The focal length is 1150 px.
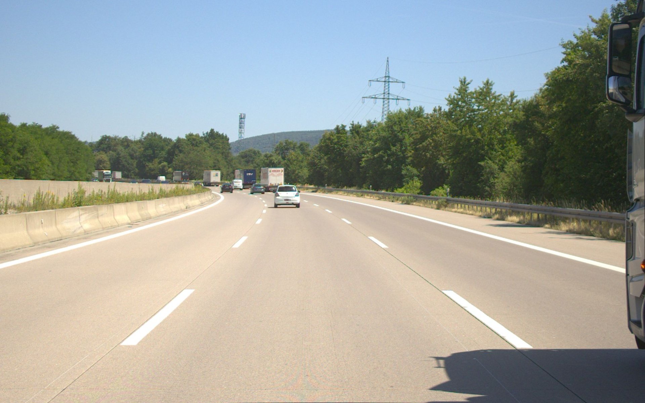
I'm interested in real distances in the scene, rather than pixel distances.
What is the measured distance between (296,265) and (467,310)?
8.36 metres

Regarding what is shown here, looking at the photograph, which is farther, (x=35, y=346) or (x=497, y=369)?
(x=35, y=346)

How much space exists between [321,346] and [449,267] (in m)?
11.2

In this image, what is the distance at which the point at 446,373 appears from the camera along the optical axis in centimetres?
953

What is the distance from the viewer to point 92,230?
35768mm

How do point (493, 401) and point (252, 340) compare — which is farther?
point (252, 340)

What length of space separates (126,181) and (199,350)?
50.1 metres

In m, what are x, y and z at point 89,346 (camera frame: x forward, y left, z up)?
(11.03, 2.21, -1.42)

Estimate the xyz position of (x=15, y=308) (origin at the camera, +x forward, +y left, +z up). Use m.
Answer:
(14.40, 3.81, -1.38)

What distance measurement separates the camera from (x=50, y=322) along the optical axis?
42.7 feet

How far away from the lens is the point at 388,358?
10353 millimetres

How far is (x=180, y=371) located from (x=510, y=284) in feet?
32.1

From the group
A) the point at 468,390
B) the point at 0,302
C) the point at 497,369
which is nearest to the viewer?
the point at 468,390

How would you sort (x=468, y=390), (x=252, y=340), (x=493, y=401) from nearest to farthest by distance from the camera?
(x=493, y=401)
(x=468, y=390)
(x=252, y=340)

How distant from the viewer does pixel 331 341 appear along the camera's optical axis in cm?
1153

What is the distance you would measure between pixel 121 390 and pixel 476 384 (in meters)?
2.74

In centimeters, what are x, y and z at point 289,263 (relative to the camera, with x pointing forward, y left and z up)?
(2296, 62, -131)

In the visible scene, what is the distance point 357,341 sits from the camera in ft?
37.9

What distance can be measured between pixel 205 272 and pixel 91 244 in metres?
10.4

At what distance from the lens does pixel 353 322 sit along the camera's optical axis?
13.1 meters

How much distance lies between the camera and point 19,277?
63.8ft

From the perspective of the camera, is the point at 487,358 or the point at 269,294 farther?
the point at 269,294

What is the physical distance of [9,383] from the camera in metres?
8.96
